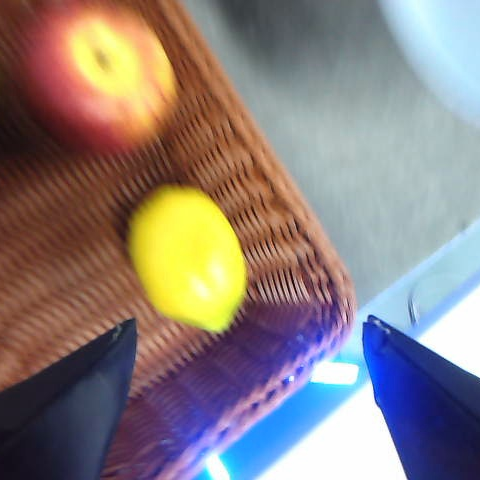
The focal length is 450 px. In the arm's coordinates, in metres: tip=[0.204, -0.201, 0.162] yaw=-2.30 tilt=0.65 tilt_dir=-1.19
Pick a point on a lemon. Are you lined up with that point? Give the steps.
Lemon: at (186, 256)
Spot straight below the gripper: (171, 337)
Offset right in the picture ≈ -0.004 m
Offset up in the picture ≈ 0.038 m
Picture right, in the arm's axes = (cos(yaw), sin(yaw)) = (cos(-2.30), sin(-2.30)) = (-0.666, -0.746)
Picture up, in the arm's axes = (-sin(yaw), cos(yaw)) = (0.746, -0.666)
Move = offset right × picture right + offset up × picture up = -0.004 × (-0.666, -0.746) + 0.038 × (0.746, -0.666) = (0.031, -0.022) m
Target = tip + move = (0.204, -0.201) + (0.031, -0.022) = (0.235, -0.223) m
Distance to move = √(0.031² + (-0.022)²) = 0.038 m
Lined up (within 0.02 m)? 0.038 ≥ 0.02, so no
